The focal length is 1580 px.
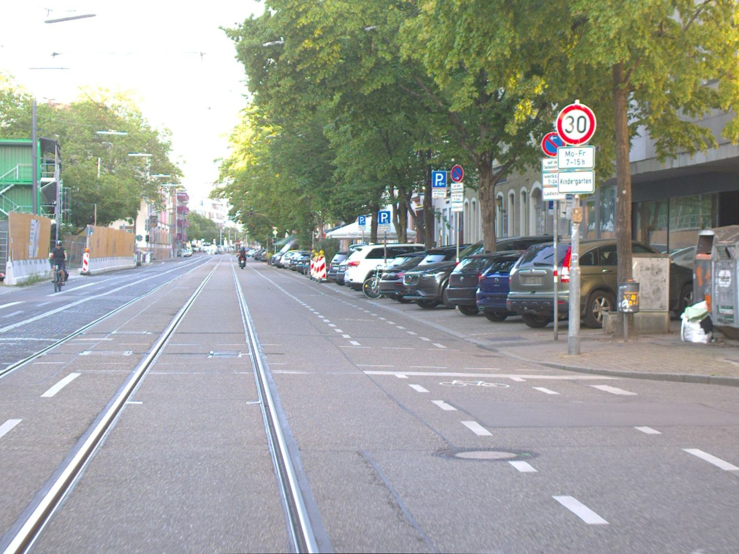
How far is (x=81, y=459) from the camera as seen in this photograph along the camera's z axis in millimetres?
11364

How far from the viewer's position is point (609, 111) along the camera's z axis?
26222 millimetres

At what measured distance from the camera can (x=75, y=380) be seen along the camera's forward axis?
1784 centimetres

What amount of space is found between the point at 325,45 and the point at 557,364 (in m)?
14.9

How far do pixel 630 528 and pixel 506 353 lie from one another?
51.1 ft

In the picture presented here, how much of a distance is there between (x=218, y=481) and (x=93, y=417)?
4094mm

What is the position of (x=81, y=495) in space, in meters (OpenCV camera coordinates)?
(-1.76, 1.33, 9.69)

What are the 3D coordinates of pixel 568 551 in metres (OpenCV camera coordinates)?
(1.01, 1.38, 8.02)

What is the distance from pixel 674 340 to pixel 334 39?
524 inches

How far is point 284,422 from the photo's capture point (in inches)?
554

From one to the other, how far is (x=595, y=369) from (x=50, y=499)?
12184 mm

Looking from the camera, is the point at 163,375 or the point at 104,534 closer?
the point at 104,534

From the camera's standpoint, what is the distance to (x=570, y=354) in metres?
23.3

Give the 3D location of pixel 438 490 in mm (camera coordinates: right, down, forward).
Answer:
(432, 1336, 9982)

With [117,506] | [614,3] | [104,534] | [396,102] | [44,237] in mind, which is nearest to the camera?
[104,534]

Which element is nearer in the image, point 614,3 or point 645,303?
point 614,3

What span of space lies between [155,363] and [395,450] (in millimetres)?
8851

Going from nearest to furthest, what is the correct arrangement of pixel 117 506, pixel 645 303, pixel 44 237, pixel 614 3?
pixel 117 506, pixel 614 3, pixel 645 303, pixel 44 237

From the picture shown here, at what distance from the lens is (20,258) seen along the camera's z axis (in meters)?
69.2

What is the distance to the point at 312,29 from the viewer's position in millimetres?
36001

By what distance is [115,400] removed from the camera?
15.5 meters

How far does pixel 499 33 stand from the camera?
2462cm

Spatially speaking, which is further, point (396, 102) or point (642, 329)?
point (396, 102)
